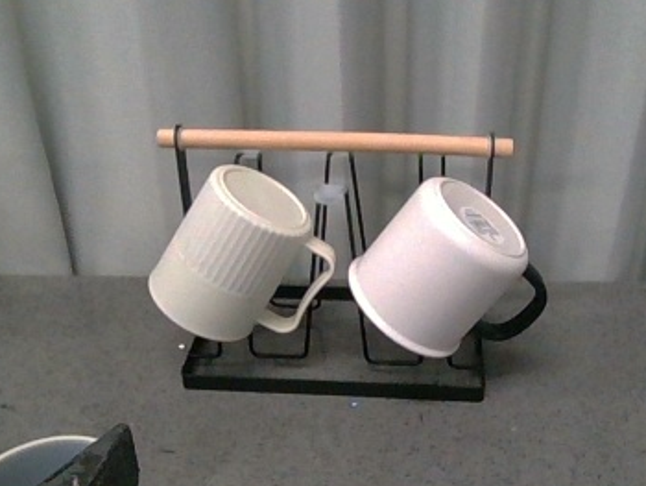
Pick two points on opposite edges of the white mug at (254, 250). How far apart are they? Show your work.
Real span ≈ 11.6 cm
Edge pixels: (202, 337), (290, 192)
Apparent span = √((290 − 202)² + (337 − 192)²) = 170 px
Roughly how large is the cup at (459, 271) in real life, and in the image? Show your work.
Real span ≈ 11.2 cm
Edge pixels: (391, 340), (510, 221)
Apparent span = √((510 − 391)² + (340 − 221)²) = 168 px
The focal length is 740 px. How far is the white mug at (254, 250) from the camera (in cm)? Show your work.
Depth = focal length × real span / apparent span = 740 × 11.6 / 170 = 50.5 cm
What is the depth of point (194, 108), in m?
0.615
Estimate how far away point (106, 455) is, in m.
0.088
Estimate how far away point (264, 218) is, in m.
0.468
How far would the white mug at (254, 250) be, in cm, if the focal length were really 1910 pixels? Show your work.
Depth = focal length × real span / apparent span = 1910 × 11.6 / 170 = 130.3 cm
